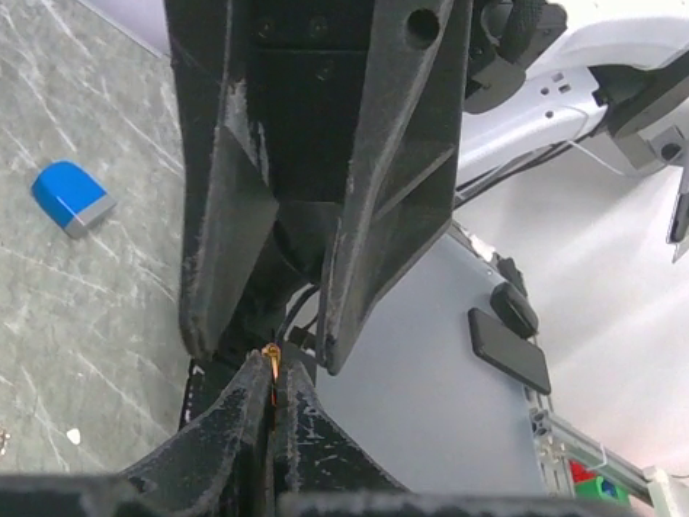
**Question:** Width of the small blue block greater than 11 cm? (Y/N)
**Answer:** N

